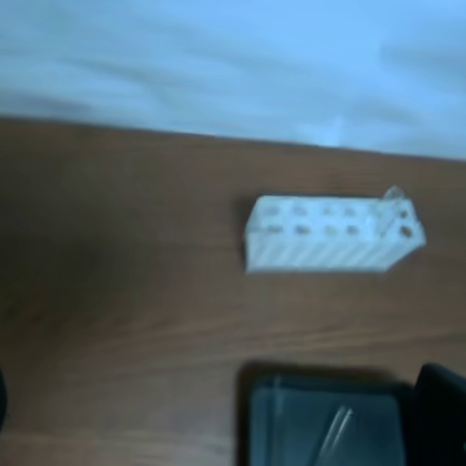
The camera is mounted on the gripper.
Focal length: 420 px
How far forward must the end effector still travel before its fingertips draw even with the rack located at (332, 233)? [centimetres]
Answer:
Roughly 34.0 cm ahead of the tips.
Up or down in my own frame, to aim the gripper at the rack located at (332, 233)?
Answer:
Shift down.
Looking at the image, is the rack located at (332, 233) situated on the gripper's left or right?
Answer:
The answer is right.
